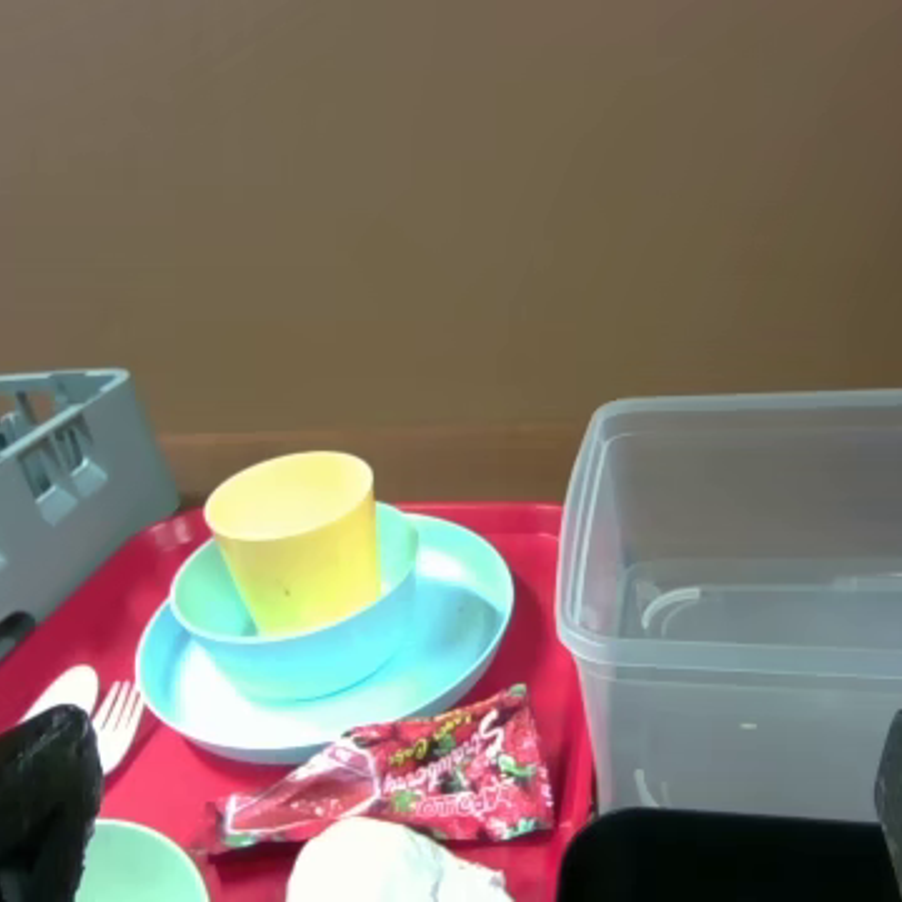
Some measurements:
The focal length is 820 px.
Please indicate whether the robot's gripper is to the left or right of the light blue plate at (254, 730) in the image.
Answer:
Right
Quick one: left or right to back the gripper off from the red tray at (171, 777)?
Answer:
Right
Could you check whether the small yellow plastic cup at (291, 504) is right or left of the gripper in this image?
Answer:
Left
